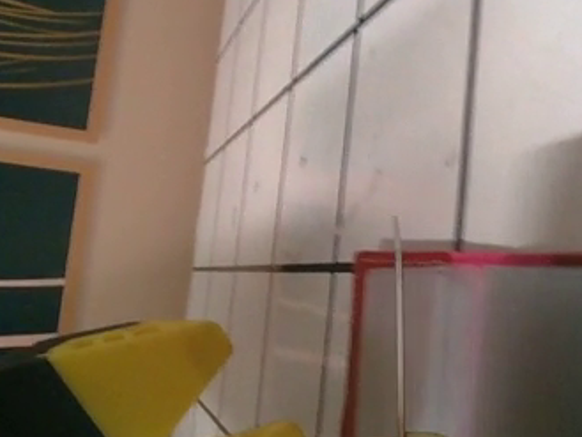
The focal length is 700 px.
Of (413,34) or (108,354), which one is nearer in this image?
(413,34)

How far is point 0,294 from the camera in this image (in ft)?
2.30

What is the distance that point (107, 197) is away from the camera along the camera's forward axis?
726 millimetres

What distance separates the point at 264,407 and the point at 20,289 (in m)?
0.43

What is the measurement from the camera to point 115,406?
0.27 m

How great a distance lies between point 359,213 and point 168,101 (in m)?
0.52

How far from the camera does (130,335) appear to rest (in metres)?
0.28

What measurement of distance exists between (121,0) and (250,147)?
353mm

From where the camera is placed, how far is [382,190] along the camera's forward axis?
238mm

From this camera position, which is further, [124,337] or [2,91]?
[2,91]

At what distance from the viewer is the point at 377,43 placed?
0.861 feet

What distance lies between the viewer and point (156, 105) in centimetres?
74.1

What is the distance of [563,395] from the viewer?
0.13 m

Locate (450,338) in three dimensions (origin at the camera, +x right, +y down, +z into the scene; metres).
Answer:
(0.041, 0.031, 0.174)

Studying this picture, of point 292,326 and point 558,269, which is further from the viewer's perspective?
point 292,326

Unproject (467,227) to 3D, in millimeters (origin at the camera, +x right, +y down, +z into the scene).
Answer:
(46, 2, 179)

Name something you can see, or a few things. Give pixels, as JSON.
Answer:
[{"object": "thin credit card", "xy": [400, 361]}]

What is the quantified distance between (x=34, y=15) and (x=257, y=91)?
0.35 meters
